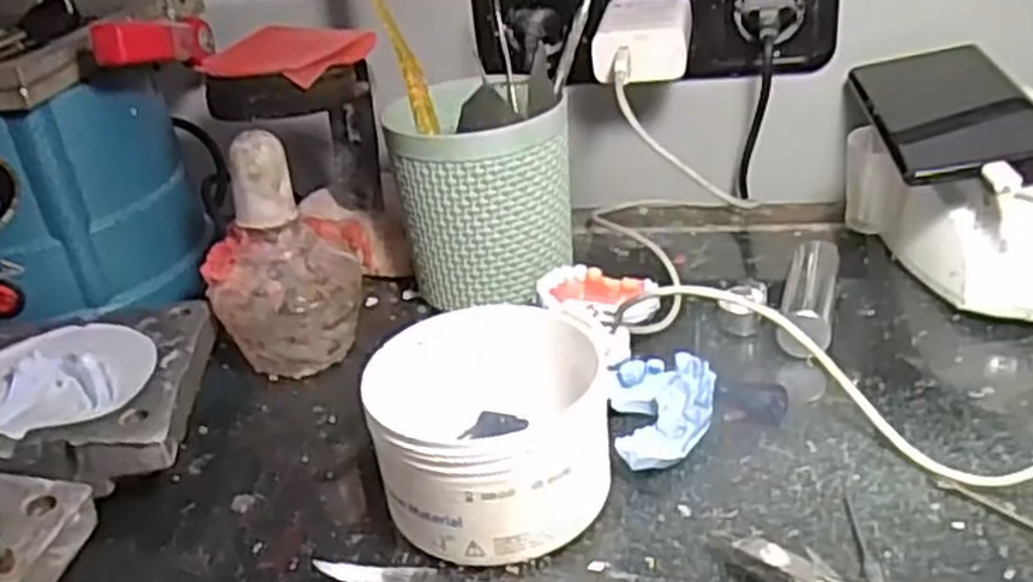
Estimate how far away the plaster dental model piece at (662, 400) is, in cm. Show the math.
Edges: (659, 359), (659, 469)
Actual span: about 4.7 cm
Span in the image = 469 - 359 = 110 px
Focal length: about 930 px
Depth = focal length * actual span / span in the image = 930 * 4.7 / 110 = 39.7 cm
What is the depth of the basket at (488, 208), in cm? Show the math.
Edges: (474, 77), (474, 306)
Actual span: about 12.6 cm
Span in the image = 306 - 77 = 229 px
Depth = focal length * actual span / span in the image = 930 * 12.6 / 229 = 51.2 cm
